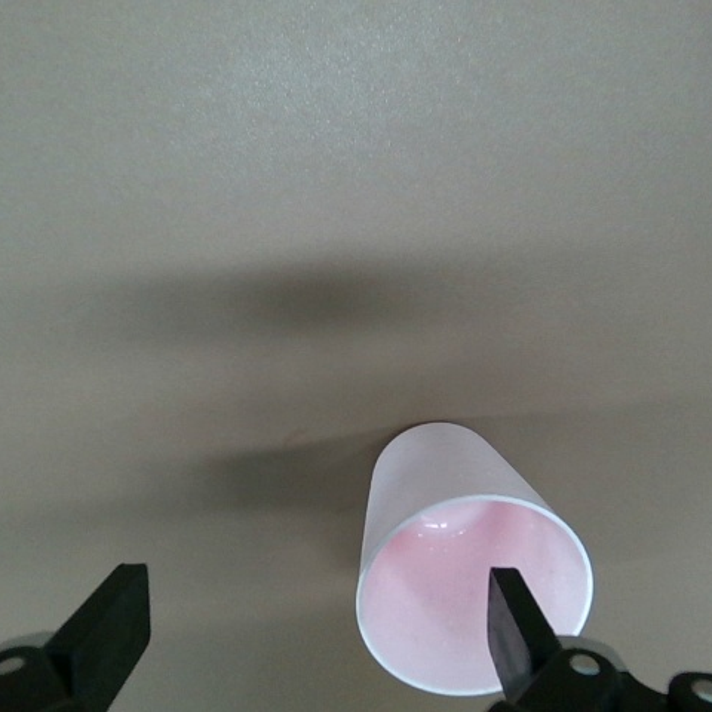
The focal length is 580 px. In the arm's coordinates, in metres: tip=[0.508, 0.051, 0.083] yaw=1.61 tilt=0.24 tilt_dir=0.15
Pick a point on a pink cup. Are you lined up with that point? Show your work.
Pink cup: pixel (414, 594)
Where the gripper would land: (327, 437)
Offset right in the image ≈ 0.035 m
Offset up in the image ≈ -0.052 m
Image right, in the arm's axes = (cos(yaw), sin(yaw)) = (cos(1.61), sin(1.61)) = (-0.039, 0.999)
Image up, in the arm's axes = (-sin(yaw), cos(yaw)) = (-0.999, -0.039)
Move = offset right * image right + offset up * image up = 0.035 * (-0.039, 0.999) + (-0.052) * (-0.999, -0.039) = (0.051, 0.037) m
Target = tip + move = (0.508, 0.051) + (0.051, 0.037) = (0.559, 0.088) m
Distance to move = sqrt(0.051^2 + 0.037^2) = 0.063 m
Lined up (within 0.02 m)? 0.063 >= 0.02, so no
